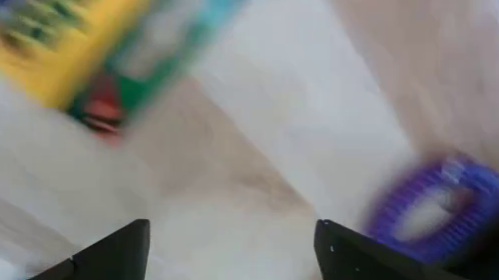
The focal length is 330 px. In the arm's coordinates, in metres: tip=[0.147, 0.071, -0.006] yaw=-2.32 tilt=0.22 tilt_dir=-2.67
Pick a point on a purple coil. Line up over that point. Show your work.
Purple coil: at (455, 171)
Going straight down, the gripper lands at: (225, 216)
Error right in the image ≈ 0.089 m
Error up in the image ≈ 0.013 m
Image right, in the arm's axes = (cos(yaw), sin(yaw)) = (cos(-2.32), sin(-2.32)) = (-0.681, -0.732)
Image up, in the arm's axes = (-sin(yaw), cos(yaw)) = (0.732, -0.681)
Move = error right × image right + error up × image up = 0.089 × (-0.681, -0.732) + 0.013 × (0.732, -0.681) = (-0.051, -0.074) m
Target = tip + move = (0.147, 0.071) + (-0.051, -0.074) = (0.096, -0.003) m
Length of the move = √((-0.051)² + (-0.074)²) = 0.090 m
Lined up before moving (within 0.02 m)? 0.090 ≥ 0.02, so no
